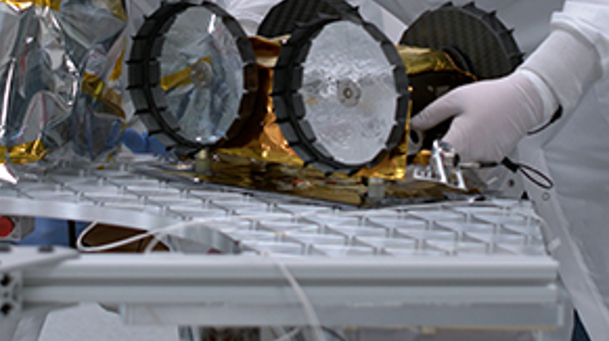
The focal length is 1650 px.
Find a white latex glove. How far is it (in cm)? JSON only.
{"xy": [490, 116], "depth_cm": 205.2}
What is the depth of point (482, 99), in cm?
205.8
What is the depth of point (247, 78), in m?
2.101
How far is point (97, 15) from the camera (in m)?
2.227
